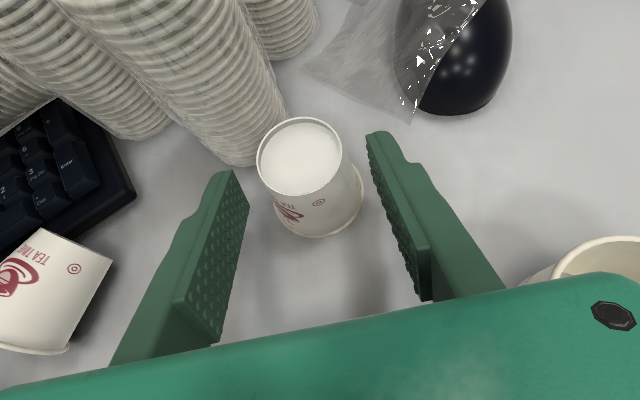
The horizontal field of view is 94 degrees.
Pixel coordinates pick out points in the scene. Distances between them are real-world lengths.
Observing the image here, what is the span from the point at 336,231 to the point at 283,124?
0.061 metres

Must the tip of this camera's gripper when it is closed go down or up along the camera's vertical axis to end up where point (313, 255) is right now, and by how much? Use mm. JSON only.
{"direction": "down", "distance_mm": 46}

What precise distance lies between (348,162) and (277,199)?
0.035 m

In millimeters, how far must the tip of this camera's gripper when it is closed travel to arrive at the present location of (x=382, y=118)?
63

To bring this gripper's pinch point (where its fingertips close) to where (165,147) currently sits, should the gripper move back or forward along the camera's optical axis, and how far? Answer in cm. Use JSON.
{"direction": "forward", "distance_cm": 5.3}

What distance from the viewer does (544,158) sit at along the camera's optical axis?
155 millimetres

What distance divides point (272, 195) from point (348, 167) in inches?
1.40

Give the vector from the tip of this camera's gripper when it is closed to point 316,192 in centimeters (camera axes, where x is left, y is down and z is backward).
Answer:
(-0.6, 1.4, 2.5)

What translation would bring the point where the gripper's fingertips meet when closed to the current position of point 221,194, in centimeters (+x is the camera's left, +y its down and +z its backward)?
(3.1, 1.5, 2.7)

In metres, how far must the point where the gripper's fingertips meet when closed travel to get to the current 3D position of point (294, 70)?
0.089

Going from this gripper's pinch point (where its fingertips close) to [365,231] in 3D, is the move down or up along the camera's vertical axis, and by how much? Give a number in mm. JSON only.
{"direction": "down", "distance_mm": 34}

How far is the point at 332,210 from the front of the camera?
13.9 centimetres

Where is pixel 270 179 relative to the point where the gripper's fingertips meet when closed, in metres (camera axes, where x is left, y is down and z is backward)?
(0.013, 0.008, 0.016)

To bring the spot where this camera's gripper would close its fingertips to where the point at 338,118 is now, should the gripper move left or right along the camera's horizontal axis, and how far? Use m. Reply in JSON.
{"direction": "right", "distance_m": 0.019}

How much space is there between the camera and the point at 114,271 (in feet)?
0.573

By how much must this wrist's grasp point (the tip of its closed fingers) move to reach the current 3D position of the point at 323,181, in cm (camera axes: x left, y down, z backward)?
(-0.9, 0.9, 2.1)

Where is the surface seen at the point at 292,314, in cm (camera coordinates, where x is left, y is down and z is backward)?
(1.4, 5.7, -15.0)

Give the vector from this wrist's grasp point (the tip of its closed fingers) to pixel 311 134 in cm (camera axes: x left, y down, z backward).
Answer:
(-0.4, -1.2, 1.3)

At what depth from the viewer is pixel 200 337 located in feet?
0.287

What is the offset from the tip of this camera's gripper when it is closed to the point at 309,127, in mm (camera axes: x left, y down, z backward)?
(-3, -15, 11)
